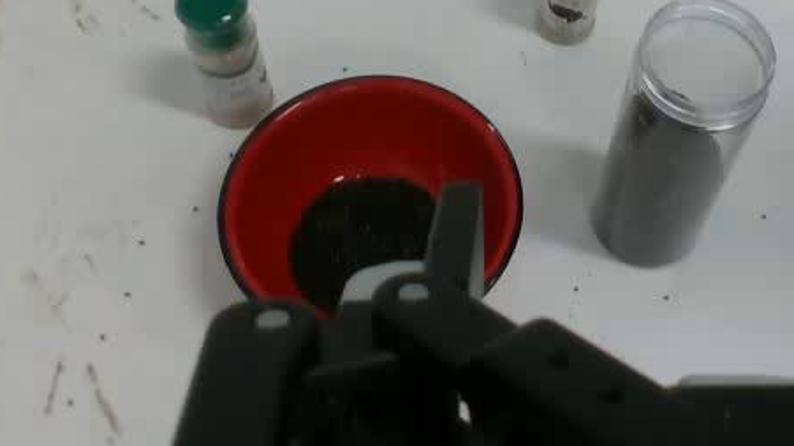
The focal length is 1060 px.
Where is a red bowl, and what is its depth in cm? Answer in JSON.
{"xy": [386, 127], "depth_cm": 61.0}
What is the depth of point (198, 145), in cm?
63.1
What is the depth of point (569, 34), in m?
0.682
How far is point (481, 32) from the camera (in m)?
0.690
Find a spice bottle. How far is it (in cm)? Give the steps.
Position in the image: (220, 39)
Opposite edges: (194, 60), (256, 40)
Apparent span = sqrt((256 - 194)**2 + (60 - 40)**2) = 65 px
True span ~ 3.4 cm
Distance = focal length * true span / apparent span = 1060 * 3.4 / 65 = 55.4 cm
